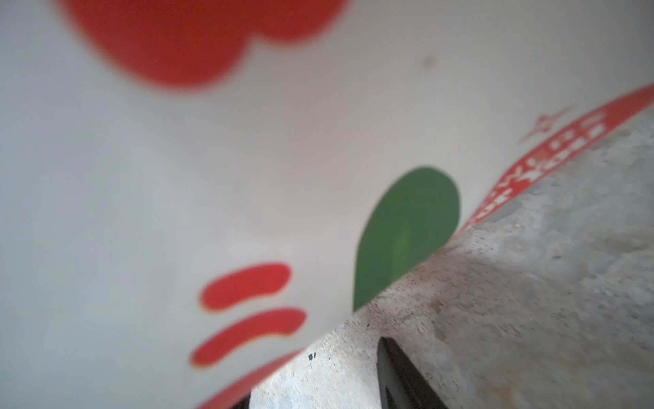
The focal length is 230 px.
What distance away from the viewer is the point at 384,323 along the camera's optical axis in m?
0.136

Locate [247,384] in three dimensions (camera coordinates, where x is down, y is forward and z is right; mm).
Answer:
(55, 82, -24)

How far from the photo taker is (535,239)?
103mm

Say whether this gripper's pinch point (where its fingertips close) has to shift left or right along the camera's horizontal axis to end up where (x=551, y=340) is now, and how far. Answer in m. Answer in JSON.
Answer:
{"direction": "right", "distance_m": 0.095}

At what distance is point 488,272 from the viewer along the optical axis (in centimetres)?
11.1

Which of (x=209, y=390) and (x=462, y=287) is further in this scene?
(x=462, y=287)

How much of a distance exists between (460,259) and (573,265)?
40mm

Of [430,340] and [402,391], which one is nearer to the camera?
[402,391]

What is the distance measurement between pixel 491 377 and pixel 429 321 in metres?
0.031

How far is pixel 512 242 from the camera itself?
0.108 m

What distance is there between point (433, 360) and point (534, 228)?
0.246 ft

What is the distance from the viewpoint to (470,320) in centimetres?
11.0

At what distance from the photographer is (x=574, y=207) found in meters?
0.098

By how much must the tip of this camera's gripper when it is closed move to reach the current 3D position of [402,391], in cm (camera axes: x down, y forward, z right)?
(-0.4, -2.8, 2.7)

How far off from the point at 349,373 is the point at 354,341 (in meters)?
0.017

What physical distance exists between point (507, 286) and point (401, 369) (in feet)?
0.232

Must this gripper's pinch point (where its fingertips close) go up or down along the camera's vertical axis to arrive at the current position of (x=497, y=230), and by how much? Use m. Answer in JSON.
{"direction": "up", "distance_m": 0.046}

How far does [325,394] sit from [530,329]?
113mm

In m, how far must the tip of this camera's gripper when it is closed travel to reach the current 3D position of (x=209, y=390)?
0.045

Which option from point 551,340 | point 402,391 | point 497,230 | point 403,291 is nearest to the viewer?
point 402,391

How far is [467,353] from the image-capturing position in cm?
10.7

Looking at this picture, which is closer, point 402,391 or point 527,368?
point 402,391

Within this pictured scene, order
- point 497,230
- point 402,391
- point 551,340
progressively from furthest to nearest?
point 497,230
point 551,340
point 402,391

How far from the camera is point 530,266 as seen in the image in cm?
10.2

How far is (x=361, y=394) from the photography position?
0.131m

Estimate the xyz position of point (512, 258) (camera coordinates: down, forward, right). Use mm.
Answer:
(16, 107, 92)

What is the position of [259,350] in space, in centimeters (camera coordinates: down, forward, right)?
(5.0, 9.5, -2.3)
